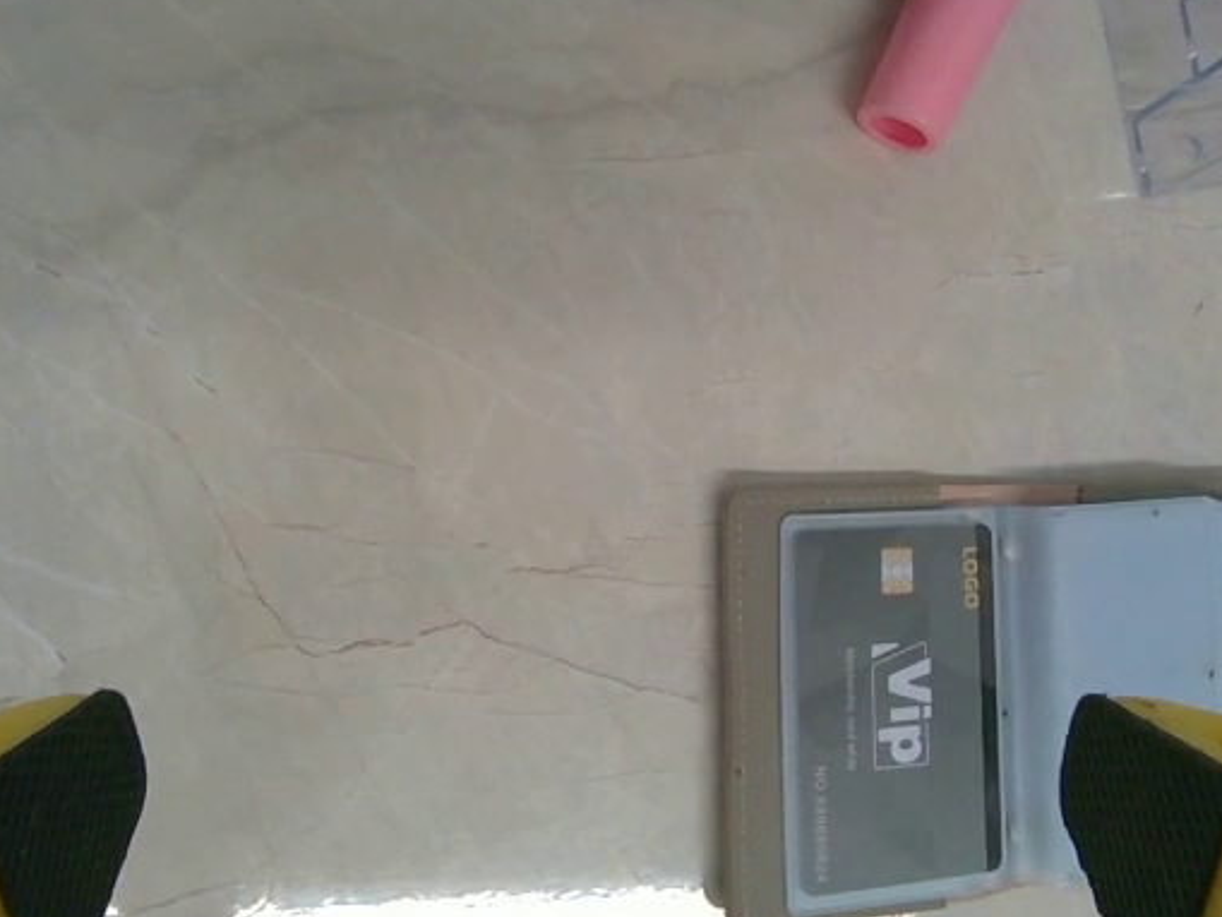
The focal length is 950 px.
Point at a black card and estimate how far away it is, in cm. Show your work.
Pixel: (891, 790)
Edge pixels: (886, 524), (894, 884)
Span in the image = √((894 − 886)² + (884 − 524)²) = 360 px
Real span ≈ 8.6 cm
Depth = focal length × real span ÷ span in the image = 950 × 8.6 ÷ 360 = 22.7 cm
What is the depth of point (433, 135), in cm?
21.5
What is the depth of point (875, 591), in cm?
22.7
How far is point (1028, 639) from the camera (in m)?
0.236
